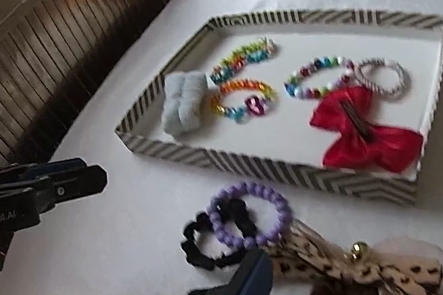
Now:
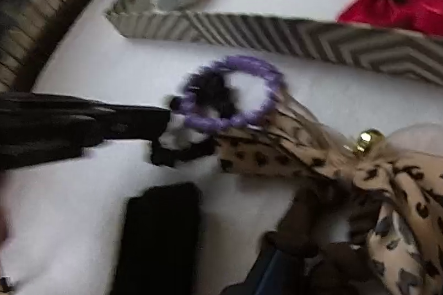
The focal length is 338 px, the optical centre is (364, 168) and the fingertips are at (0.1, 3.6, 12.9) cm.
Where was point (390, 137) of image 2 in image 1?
[373, 247]
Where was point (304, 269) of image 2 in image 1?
out of view
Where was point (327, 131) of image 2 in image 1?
[329, 245]
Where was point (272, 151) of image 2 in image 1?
[293, 262]
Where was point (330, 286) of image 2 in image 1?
out of view
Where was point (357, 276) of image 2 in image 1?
out of view
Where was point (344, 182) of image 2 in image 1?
[347, 280]
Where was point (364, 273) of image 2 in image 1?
out of view
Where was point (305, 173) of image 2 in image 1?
[318, 275]
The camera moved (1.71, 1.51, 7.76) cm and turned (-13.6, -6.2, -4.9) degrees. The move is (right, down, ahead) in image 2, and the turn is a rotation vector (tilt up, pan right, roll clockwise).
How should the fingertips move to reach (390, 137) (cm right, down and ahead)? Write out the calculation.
In image 1: (373, 247)
Lens distortion: small
Without the rotation = (373, 247) rotated by (13.6, 6.2, 4.9) degrees = (406, 168)
Parallax in y = 168 − 137 = 31 px
Pixels from centre = 168 − 168 = 0 px
Depth = (focal length × move down − pixels from centre × move ahead) ÷ parallax = (338 × 1.51 − 0 × 7.76) ÷ 31 = (510.38 − 0) ÷ 31 = 510.38 ÷ 31 = 16.5 cm
Right of the camera = (x − centre x) × depth ÷ focal length = (390 − 364) × 16.5 ÷ 338 = 1.3 cm
Down from the camera = (y − centre y) × depth ÷ focal length = (137 − 168) × 16.5 ÷ 338 = -1.5 cm
Offset = (right, down, depth) − fingertips = (1.3, -1.5, 16.5) − (0.1, 3.6, 12.9) = (1.2, -5.1, 3.6) cm
Between the fingers? no
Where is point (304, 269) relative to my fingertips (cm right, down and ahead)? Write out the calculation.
In image 1: out of view, so can't triangulate
Depth by eye ≈ 13.3 cm
Right of the camera ≈ -2.5 cm
Down from the camera ≈ 4.2 cm
Offset = (right, down, depth) − fingertips = (-2.5, 4.2, 13.3) − (0.1, 3.6, 12.9) = (-2.6, 0.6, 0.4) cm
Between the fingers? maybe
